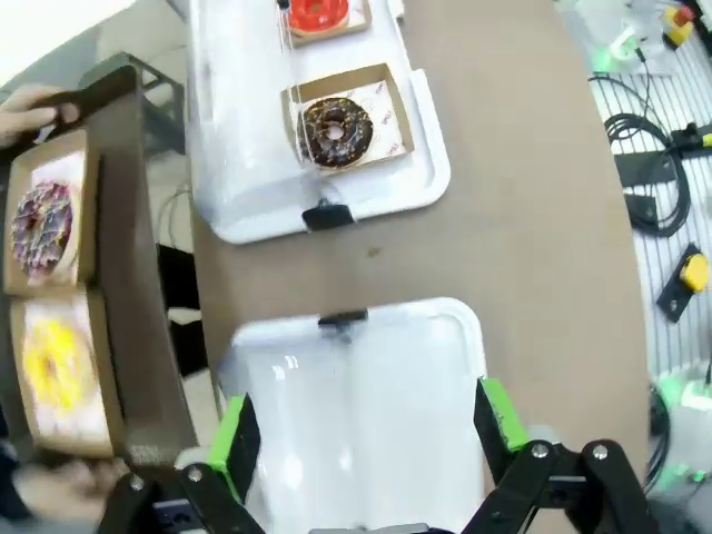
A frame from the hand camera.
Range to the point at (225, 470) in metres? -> 0.098 metres
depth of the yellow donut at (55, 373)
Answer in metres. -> 0.276 metres
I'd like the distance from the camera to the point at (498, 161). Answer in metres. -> 0.480 metres
